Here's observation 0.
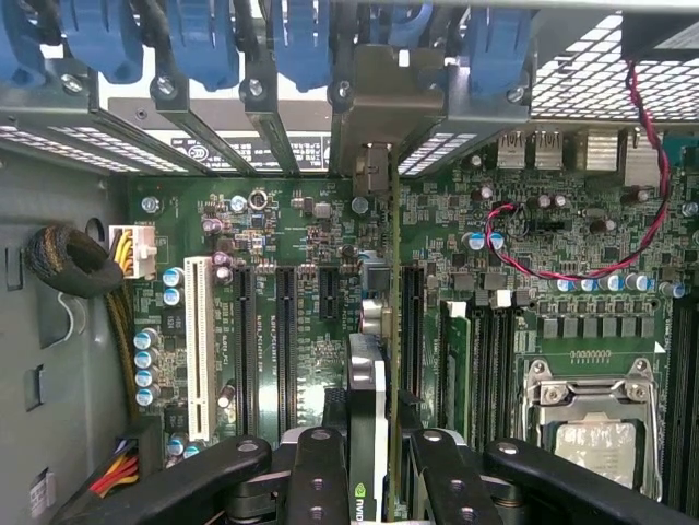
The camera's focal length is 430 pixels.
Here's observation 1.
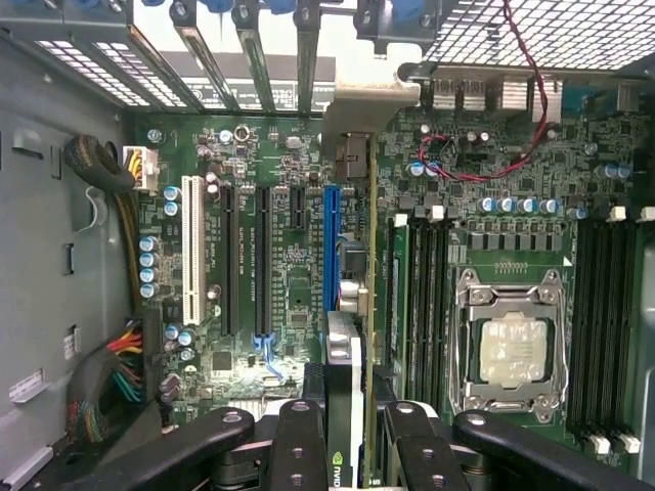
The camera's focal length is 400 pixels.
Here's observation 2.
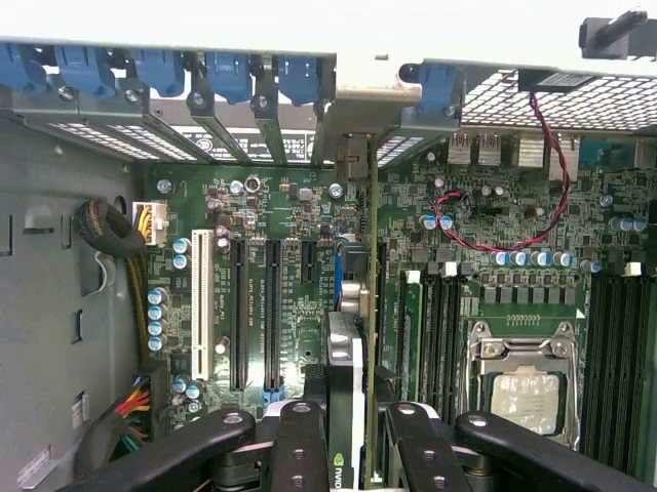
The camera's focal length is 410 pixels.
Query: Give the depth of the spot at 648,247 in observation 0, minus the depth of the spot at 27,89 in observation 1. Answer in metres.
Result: 0.067 meters
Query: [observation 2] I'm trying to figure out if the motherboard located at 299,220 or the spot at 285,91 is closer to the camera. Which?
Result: the spot at 285,91
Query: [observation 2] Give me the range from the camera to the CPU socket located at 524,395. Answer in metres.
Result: 0.251 meters
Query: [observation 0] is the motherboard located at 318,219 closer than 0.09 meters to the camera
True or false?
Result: false
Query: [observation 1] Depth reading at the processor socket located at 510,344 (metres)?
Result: 0.253 meters
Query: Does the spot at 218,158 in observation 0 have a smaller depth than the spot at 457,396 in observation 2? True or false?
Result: true
